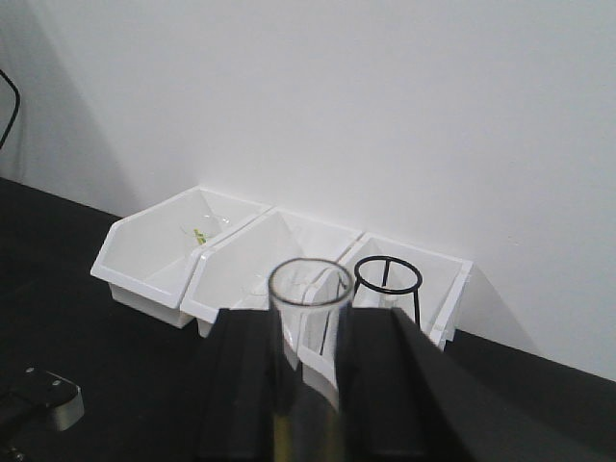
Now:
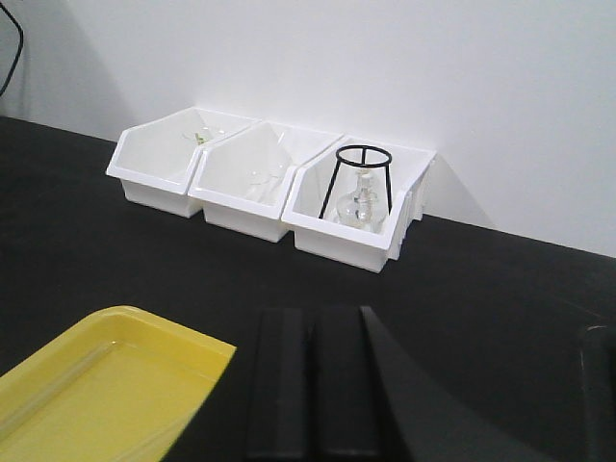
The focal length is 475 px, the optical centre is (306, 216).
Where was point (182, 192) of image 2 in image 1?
[174, 305]
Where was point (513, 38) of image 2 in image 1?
[570, 146]
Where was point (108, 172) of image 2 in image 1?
[92, 272]
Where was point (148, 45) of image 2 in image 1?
[151, 119]
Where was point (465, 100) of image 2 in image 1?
[508, 209]
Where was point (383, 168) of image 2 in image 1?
[411, 294]
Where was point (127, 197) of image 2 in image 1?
[114, 297]
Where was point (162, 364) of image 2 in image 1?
out of view
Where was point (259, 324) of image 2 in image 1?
on the gripper
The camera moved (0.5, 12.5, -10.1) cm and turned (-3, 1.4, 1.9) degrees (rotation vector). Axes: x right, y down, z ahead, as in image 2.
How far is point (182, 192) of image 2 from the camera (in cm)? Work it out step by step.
Match in image 1: (174, 305)
Lens distortion: small
Without the rotation = (174, 305) rotated by (3, -1.4, -1.9) degrees = (165, 285)
Parallax in y = 285 - 192 = 93 px
Pixels from centre = 285 - 216 = 69 px
Depth = (focal length * move down - pixels from centre * move ahead) / parallax = (475 * 12.5 - 69 * (-10.1)) / 93 = (5937.5 - (-696.9)) / 93 = 6634.4 / 93 = 71.3 cm
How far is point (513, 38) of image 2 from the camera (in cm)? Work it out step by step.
Match in image 1: (570, 146)
Lens distortion: small
Without the rotation = (570, 146) rotated by (3, -1.4, -1.9) degrees = (555, 113)
Parallax in y = 113 - 38 = 75 px
Pixels from centre = 113 - 216 = -103 px
Depth = (focal length * move down - pixels from centre * move ahead) / parallax = (475 * 12.5 - (-103) * (-10.1)) / 75 = (5937.5 - 1040.3) / 75 = 4897.2 / 75 = 65.3 cm
